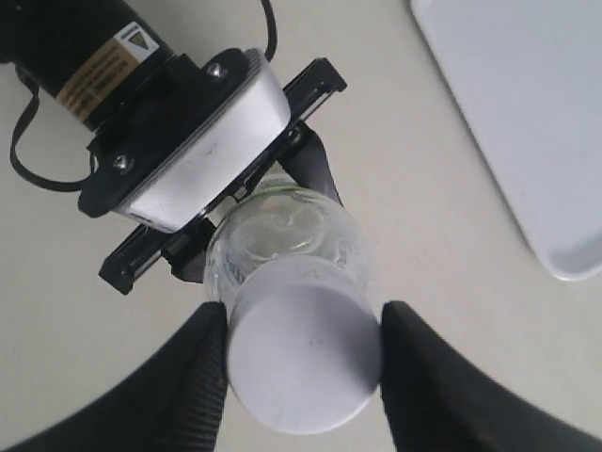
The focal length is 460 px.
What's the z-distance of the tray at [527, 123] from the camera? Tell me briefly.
Maybe 334 mm.
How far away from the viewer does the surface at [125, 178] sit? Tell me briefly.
Somewhere near 159 mm.
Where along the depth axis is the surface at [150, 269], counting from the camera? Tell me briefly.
Roughly 318 mm.
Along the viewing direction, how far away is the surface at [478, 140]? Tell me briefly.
About 330 mm from the camera.
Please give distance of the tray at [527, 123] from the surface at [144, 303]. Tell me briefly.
approx 297 mm
